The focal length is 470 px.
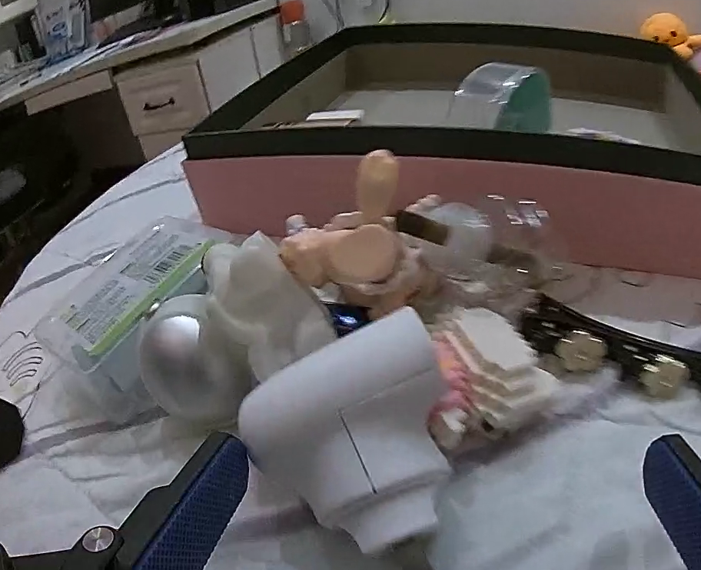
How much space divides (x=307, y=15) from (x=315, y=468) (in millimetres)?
1538

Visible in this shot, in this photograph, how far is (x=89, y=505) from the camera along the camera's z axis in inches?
5.38

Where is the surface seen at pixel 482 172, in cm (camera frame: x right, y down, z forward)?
(5.1, -4.5, 17.7)

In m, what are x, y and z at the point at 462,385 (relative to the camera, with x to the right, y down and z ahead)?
(0.031, 0.028, 0.127)

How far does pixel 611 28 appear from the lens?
1.04 metres

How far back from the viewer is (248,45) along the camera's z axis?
46.05 inches

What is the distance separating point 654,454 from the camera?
9.0cm

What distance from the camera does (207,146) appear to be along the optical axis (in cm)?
22.2

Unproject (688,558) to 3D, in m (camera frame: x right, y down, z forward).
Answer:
(0.067, 0.057, 0.067)

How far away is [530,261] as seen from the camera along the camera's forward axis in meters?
0.16

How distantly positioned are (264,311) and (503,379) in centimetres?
7.0

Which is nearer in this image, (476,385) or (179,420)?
(476,385)

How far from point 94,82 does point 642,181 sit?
4.596 feet

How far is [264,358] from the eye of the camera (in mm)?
131

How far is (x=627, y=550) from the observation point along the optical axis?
9.6 cm

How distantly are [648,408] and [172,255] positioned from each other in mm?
189

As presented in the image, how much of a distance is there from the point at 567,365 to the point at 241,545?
120 millimetres

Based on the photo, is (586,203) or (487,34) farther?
(487,34)

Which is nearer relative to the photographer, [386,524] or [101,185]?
[386,524]

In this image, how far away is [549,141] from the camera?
0.527 ft

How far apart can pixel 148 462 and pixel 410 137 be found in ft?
0.51

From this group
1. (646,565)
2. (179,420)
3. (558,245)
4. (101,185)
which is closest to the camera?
(646,565)

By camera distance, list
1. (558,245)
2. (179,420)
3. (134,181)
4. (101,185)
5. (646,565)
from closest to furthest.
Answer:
(646,565)
(179,420)
(558,245)
(134,181)
(101,185)
